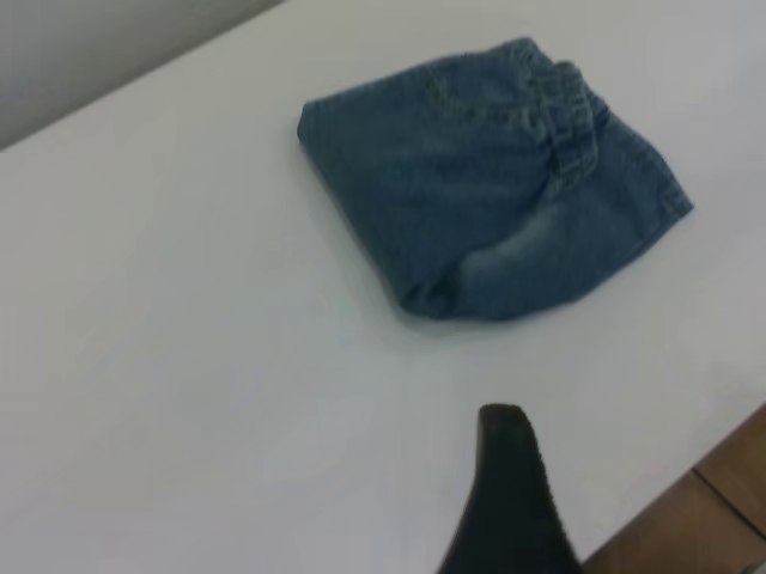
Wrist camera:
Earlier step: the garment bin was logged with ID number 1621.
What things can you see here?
A blue denim garment, a white surface, a dark gripper part and a bit of brown floor.

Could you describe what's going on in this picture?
A crumpled or folded piece of blue denim clothing lies on a plain white surface. A dark, blurry shape, probably part of the gripper, reaches in from the bottom edge. Brown flooring shows in the lower right corner, and there is a grey area at the upper left.

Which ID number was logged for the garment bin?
ID number 1621

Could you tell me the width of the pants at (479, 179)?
About 24.6 centimeters.

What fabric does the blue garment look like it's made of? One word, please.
Denim

